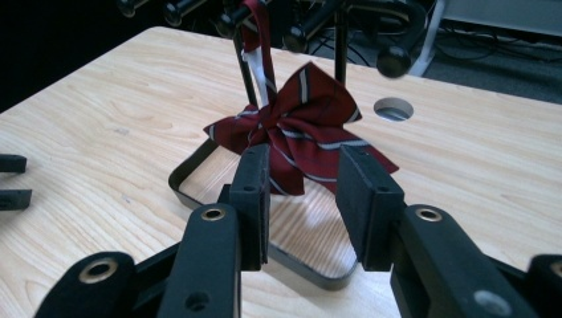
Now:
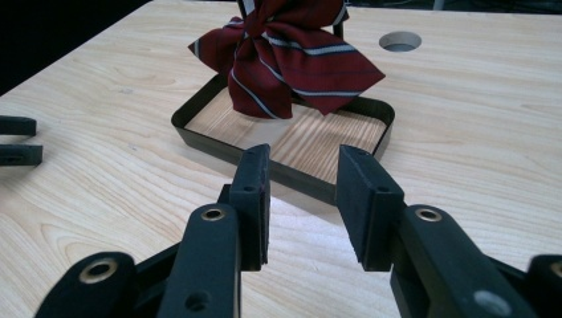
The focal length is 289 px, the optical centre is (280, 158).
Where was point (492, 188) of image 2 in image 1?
hidden
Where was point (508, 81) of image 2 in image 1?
[490, 166]
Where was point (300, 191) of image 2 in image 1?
[291, 269]
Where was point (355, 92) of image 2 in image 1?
hidden
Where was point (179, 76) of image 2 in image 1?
[177, 120]
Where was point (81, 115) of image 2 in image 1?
[74, 154]
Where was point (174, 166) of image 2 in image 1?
[168, 226]
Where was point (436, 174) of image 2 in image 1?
hidden
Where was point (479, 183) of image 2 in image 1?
hidden
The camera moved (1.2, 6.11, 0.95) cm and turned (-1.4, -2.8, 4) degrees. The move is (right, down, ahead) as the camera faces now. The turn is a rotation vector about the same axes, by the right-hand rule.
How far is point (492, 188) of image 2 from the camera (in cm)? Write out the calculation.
Same point in image 1: hidden, so can't triangulate
Depth by eye ~ 21.2 cm
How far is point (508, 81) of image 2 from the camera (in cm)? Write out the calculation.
Same point in image 1: (490, 166)
Lens distortion: small
Corrected for the turn = (490, 166) rotated by (1.4, 2.8, -4) degrees = (512, 143)
Parallax in y = 143 - 81 = 62 px
Pixels from centre = 143 - 158 = -15 px
Depth = (focal length * move down - pixels from centre * move ahead) / parallax = (289 * 6.11 - (-15) * 0.95) / 62 = (1765.79 - (-14.25)) / 62 = 1780.04 / 62 = 28.7 cm
